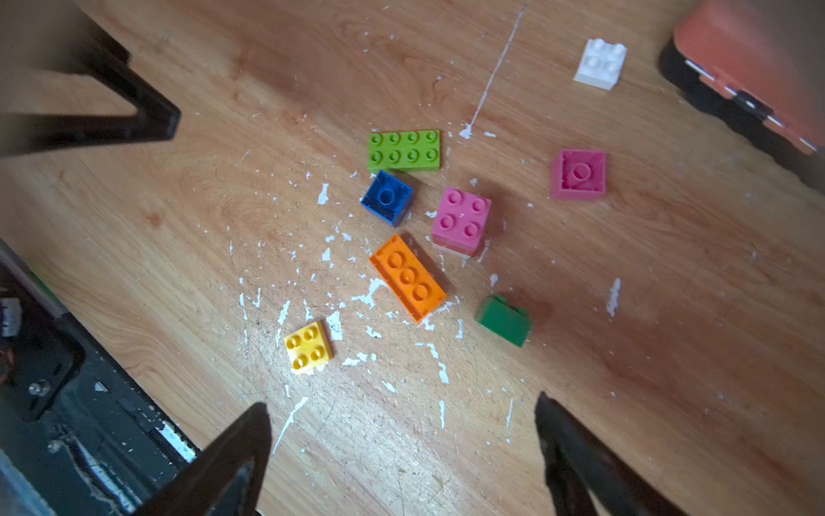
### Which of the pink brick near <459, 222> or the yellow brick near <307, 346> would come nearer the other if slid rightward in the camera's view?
the yellow brick

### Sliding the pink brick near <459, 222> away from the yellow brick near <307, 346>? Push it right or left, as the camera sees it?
right

